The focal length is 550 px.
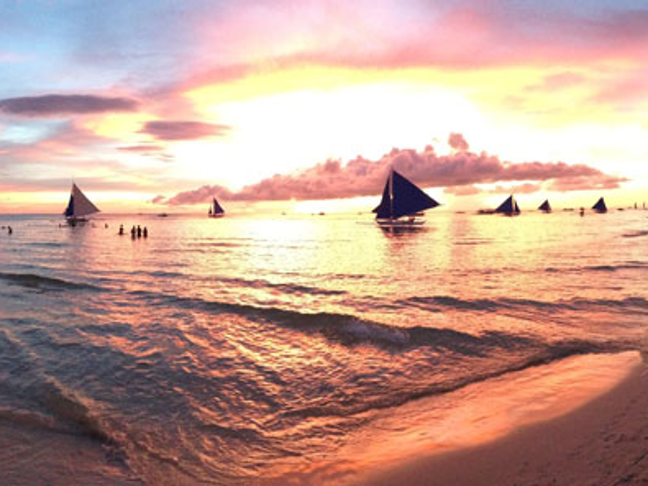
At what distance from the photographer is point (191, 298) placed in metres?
19.5

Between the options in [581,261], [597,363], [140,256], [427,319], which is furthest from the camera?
[140,256]

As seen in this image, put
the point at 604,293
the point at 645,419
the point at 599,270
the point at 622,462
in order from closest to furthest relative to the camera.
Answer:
the point at 622,462 < the point at 645,419 < the point at 604,293 < the point at 599,270

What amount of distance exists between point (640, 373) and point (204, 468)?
6124 millimetres

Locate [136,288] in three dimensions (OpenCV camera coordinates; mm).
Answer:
(-7085, 1766, 22881)

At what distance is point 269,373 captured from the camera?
32.0ft

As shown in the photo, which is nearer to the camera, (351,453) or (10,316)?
(351,453)

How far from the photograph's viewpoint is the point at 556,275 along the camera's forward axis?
71.4ft

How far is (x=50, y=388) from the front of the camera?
9482 mm

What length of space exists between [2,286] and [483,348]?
21301mm

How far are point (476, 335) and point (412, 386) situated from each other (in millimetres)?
3458

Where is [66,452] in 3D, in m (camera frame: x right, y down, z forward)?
(-2.89, 2.40, 6.85)

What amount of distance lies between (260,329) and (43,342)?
4.58 m

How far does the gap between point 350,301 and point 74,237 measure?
6474 centimetres

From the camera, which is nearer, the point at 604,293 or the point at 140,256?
the point at 604,293

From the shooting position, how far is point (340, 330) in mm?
12942

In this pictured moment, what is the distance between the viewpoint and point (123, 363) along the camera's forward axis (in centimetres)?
1087

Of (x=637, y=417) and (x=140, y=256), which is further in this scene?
(x=140, y=256)

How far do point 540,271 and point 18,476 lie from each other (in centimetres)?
2138

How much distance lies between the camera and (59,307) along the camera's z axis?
59.9ft

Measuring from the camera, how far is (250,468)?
609 centimetres

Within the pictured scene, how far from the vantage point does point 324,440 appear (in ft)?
21.8

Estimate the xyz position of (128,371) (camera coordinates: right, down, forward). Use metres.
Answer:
(-3.32, 2.25, 10.28)
